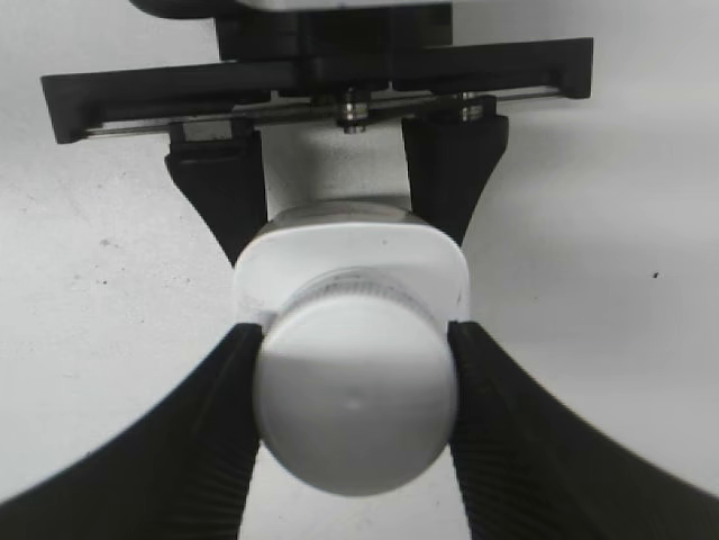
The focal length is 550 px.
Can you tell me which is farther away, the point at (551, 187) or the white cap at pixel (354, 404)? the point at (551, 187)
What is the true 3D distance from the point at (611, 187) to the white cap at pixel (354, 404)? around 169 millimetres
Quick one: depth of the point at (73, 403)? around 232 millimetres
Work out which of the point at (347, 371) and the point at (611, 187) is closer to the camera. the point at (347, 371)
